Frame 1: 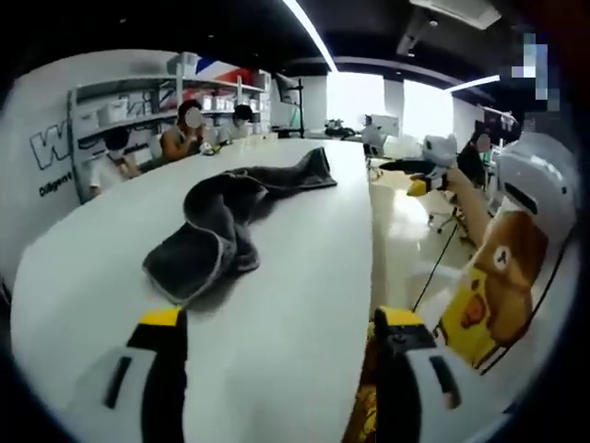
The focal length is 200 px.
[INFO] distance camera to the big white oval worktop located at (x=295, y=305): 22 centimetres.
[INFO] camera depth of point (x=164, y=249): 25 centimetres.
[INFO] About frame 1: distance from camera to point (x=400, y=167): 44 centimetres.
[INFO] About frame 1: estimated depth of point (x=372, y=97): 482 centimetres.
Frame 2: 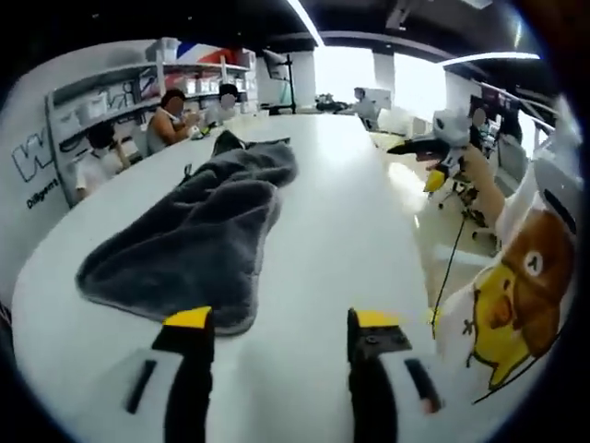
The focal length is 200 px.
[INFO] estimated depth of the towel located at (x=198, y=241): 25 centimetres.
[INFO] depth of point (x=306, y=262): 24 centimetres.
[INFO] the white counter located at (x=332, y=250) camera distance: 25 centimetres.
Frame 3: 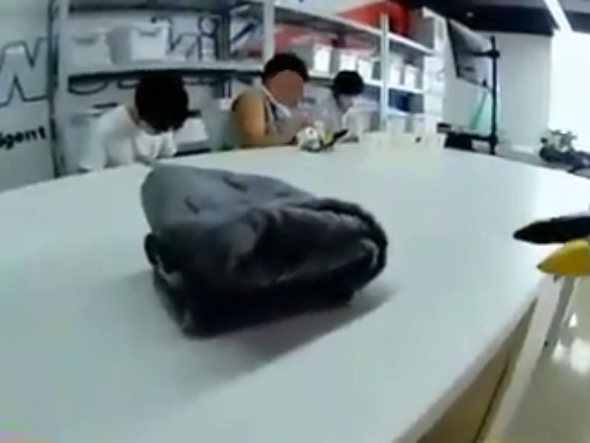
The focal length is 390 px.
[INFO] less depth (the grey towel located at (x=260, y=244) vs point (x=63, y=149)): The grey towel located at (x=260, y=244).
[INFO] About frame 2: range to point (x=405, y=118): 451 centimetres.
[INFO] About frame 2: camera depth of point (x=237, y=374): 13 centimetres.
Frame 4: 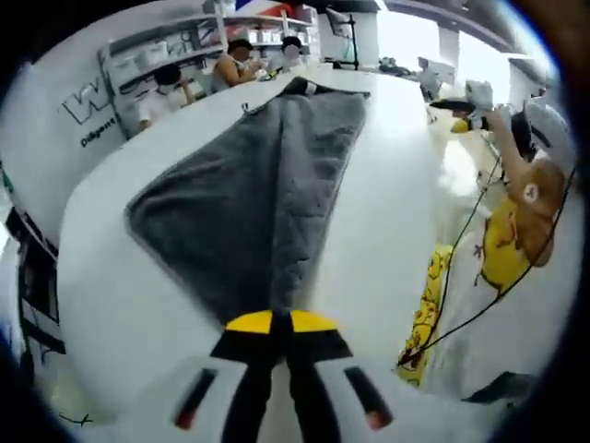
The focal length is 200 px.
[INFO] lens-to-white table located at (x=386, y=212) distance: 18 centimetres.
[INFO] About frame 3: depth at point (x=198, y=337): 32 centimetres.
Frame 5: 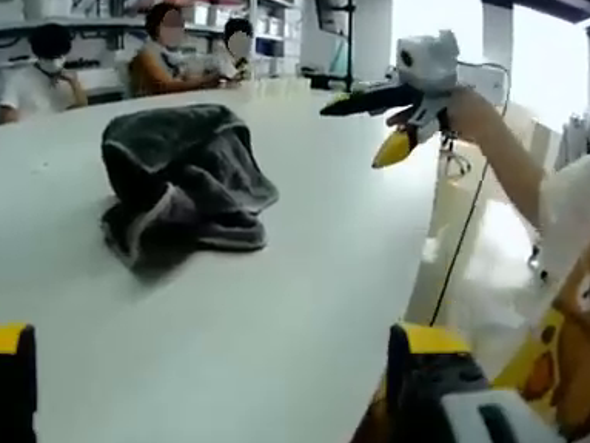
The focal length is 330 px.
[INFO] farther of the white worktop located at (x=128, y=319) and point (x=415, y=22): Point (x=415, y=22).
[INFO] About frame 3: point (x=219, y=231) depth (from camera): 32 centimetres.
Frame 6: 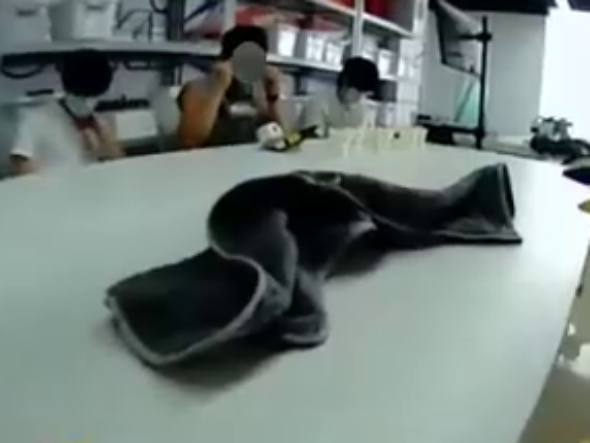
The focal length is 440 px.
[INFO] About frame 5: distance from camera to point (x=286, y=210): 46 centimetres.
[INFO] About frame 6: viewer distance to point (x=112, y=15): 233 centimetres.
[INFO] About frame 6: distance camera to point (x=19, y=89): 216 centimetres.
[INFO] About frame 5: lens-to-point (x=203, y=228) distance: 34 centimetres.
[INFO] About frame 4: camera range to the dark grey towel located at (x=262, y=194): 19 centimetres.
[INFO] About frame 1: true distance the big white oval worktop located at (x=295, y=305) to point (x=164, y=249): 21 centimetres.
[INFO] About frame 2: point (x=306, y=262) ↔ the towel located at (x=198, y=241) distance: 15 centimetres.
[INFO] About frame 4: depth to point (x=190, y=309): 13 centimetres.
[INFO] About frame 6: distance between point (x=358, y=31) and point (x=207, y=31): 183 centimetres.
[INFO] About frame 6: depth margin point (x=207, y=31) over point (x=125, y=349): 288 centimetres.
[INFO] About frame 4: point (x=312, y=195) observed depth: 19 centimetres.
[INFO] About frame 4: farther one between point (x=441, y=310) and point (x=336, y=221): Point (x=441, y=310).
